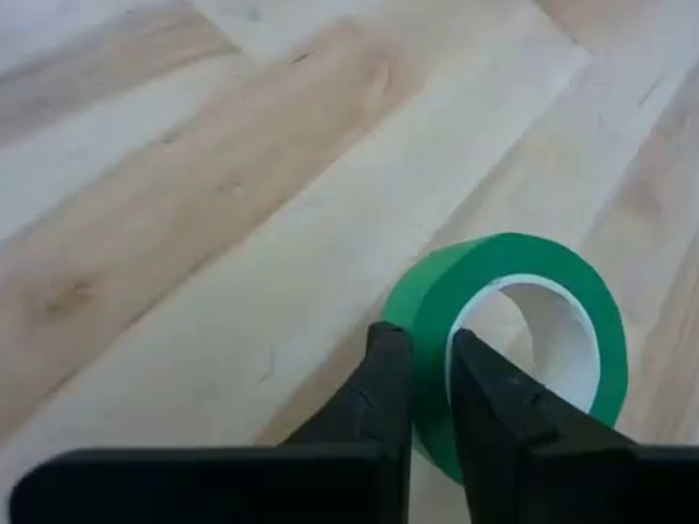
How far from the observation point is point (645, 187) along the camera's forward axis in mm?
201

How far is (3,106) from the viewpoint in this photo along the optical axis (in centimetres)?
13.5

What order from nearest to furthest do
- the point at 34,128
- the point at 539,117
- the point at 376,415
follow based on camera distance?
the point at 376,415, the point at 34,128, the point at 539,117

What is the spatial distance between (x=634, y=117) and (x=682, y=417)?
13.5 cm

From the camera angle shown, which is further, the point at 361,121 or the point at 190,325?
the point at 361,121

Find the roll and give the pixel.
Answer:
(527, 350)

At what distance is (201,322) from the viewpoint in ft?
0.437

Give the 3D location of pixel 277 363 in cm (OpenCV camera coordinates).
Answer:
(-2.0, 2.9, 13.6)

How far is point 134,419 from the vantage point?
0.122 meters

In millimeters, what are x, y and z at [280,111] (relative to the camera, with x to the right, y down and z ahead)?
(-23, -50, 159)

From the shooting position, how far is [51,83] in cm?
14.1

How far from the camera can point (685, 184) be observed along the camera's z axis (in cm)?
20.9

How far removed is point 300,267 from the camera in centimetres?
14.6

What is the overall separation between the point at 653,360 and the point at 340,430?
0.541ft

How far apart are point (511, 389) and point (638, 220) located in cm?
16.1

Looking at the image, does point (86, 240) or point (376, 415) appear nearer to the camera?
point (376, 415)

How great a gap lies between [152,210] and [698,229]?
22.5cm

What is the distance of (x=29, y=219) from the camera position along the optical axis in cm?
12.9
